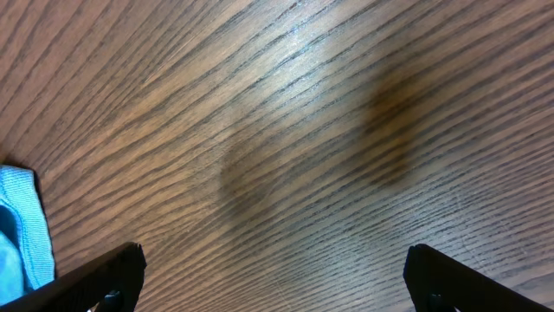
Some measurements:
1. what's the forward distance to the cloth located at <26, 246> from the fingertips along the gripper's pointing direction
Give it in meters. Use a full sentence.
The along-axis distance from the fingertips to the cloth located at <26, 246> works out to 0.072 meters.
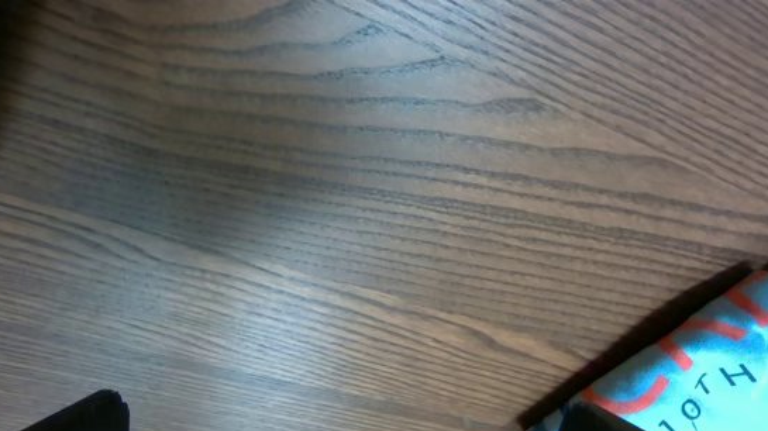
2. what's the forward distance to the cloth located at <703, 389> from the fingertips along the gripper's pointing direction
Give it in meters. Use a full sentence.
The along-axis distance from the fingertips to the cloth located at <703, 389> works out to 0.127 meters.
